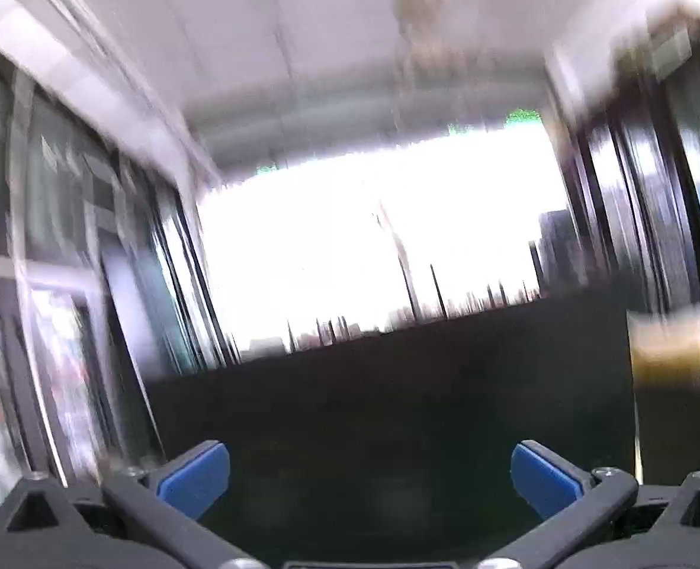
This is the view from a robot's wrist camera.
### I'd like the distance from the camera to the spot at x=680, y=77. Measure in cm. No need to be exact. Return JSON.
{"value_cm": 163}

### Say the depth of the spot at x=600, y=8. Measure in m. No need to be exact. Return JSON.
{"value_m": 2.05}

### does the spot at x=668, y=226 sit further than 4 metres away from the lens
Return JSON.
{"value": false}

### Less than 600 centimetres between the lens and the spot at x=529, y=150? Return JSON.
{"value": true}

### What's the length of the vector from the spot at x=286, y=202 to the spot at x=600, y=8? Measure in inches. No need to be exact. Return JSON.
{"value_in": 107}

